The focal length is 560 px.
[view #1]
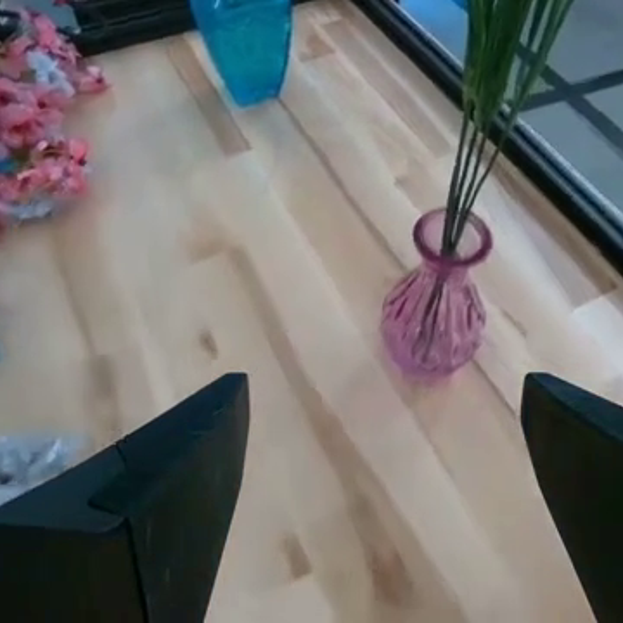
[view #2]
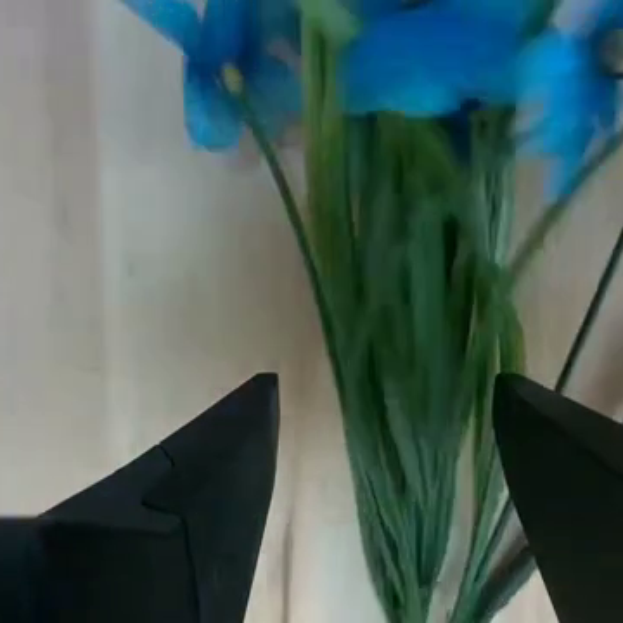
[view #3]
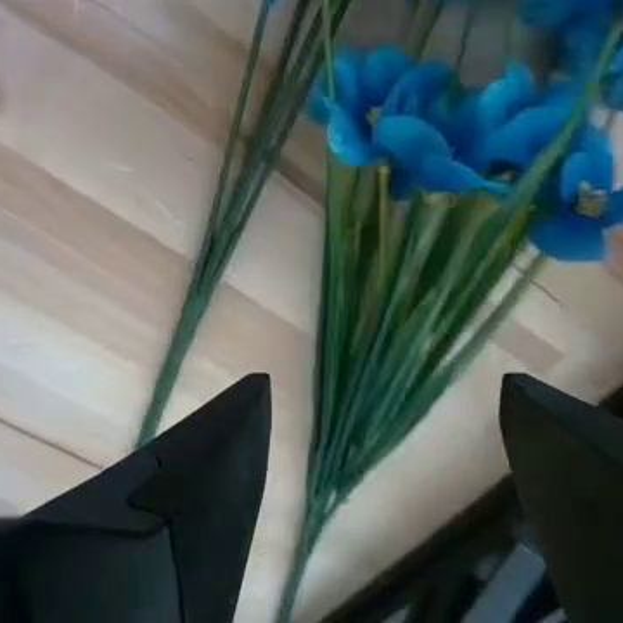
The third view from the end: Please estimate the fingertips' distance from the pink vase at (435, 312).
roughly 18.8 cm
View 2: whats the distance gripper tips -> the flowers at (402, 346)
roughly 1.0 cm
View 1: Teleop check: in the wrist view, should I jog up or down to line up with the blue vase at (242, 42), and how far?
up: 9.5 cm
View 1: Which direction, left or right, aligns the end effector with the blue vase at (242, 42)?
left
